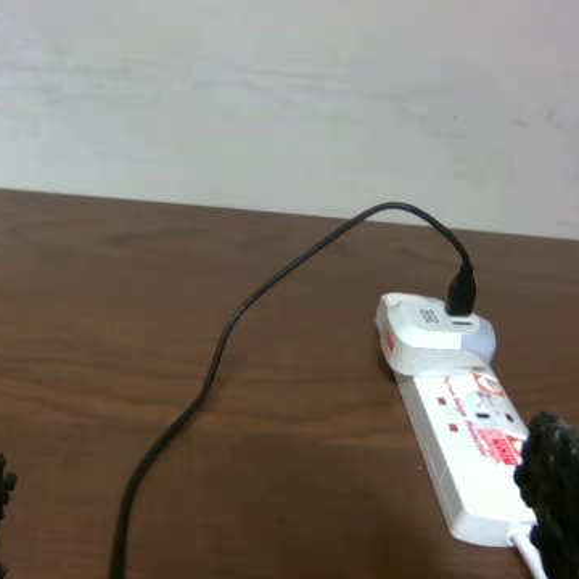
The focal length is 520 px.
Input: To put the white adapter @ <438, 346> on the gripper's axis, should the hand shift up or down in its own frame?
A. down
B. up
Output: A
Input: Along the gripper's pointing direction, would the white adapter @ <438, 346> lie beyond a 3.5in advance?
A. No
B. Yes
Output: B
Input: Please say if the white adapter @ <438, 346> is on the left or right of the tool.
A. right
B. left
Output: A
